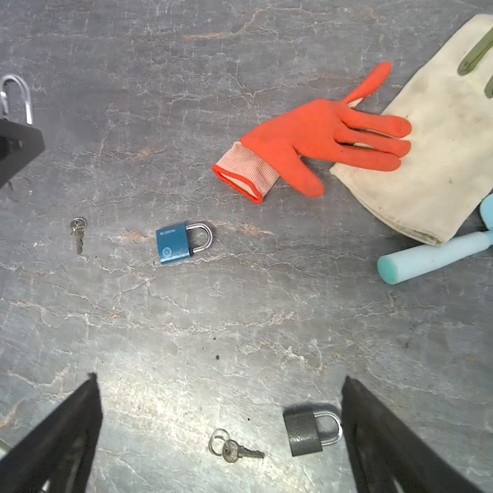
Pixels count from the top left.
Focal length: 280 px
Based on the photo, which is closer to the gripper's fingertips: the dark padlock at (305, 438) or the small silver key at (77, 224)?
The dark padlock.
To bring the dark padlock at (305, 438) to the blue padlock at (176, 250), is the motion to the right or to the left in the image?
Left.
Relative to the blue padlock at (176, 250), is the dark padlock at (305, 438) up or down in the image?
Down.
